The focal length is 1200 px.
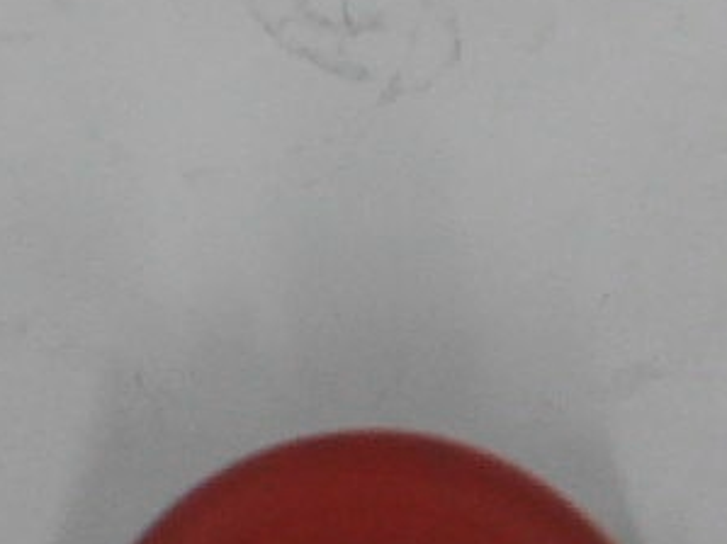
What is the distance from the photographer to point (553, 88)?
165 millimetres

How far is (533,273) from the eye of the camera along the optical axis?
0.16m

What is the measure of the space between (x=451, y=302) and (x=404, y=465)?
2.17 inches

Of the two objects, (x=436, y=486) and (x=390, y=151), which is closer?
(x=436, y=486)

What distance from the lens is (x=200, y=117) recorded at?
0.540ft

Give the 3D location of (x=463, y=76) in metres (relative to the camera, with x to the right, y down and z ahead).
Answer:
(0.014, -0.027, 0.166)

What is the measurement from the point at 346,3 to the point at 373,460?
3.29 inches

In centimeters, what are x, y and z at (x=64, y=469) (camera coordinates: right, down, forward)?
(-3.8, 2.5, 15.1)

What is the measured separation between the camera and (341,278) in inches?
6.24

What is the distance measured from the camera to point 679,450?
152mm

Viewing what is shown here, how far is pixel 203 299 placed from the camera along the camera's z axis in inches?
6.20

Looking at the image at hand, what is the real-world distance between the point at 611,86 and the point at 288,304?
5.3 cm

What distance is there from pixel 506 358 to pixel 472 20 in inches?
1.87

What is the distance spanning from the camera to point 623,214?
160mm

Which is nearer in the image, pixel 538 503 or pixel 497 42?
pixel 538 503

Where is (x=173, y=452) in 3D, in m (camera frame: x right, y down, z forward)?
(-0.024, 0.023, 0.152)

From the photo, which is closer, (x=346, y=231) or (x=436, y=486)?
(x=436, y=486)

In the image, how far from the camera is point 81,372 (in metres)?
0.15

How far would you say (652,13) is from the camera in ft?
0.55
